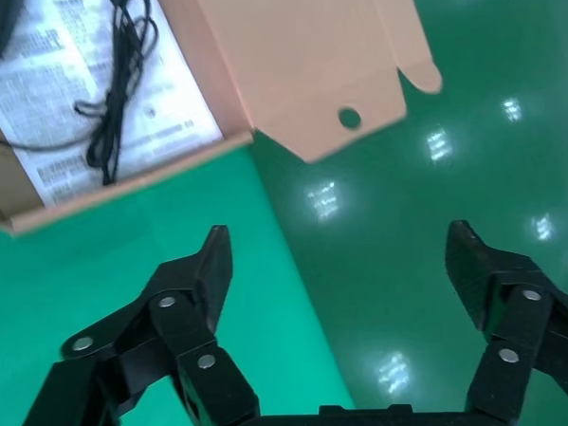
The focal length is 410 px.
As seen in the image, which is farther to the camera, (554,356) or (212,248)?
(212,248)

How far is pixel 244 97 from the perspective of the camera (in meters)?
0.332

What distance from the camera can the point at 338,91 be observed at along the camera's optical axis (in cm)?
36.6

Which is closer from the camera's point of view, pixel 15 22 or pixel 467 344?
pixel 15 22

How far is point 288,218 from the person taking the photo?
0.411 meters

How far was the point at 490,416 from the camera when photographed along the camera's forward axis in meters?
0.069

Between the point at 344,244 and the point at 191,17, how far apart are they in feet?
0.853

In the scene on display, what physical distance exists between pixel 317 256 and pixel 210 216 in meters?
0.122

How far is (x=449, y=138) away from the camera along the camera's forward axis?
582 mm

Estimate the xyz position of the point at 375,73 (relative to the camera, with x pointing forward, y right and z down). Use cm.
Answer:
(38.8, 8.6, -13.2)

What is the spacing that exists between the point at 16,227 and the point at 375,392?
375mm

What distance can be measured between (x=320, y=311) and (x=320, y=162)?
0.155m

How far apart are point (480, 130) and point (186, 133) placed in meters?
0.479

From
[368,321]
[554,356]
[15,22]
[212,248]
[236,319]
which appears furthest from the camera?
[368,321]

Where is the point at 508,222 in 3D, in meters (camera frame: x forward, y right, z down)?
(0.651, 0.368, 0.016)

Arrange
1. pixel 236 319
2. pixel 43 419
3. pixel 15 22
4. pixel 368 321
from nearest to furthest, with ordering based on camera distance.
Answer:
pixel 43 419 < pixel 15 22 < pixel 236 319 < pixel 368 321

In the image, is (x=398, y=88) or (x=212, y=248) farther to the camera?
(x=398, y=88)

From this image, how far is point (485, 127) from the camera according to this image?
636mm

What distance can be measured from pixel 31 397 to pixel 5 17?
9.80 inches

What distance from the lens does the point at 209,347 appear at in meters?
0.091

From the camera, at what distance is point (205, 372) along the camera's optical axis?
3.31 inches

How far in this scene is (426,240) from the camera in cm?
52.3

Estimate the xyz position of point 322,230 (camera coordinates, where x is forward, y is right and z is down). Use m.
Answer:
(0.433, 0.041, 0.018)
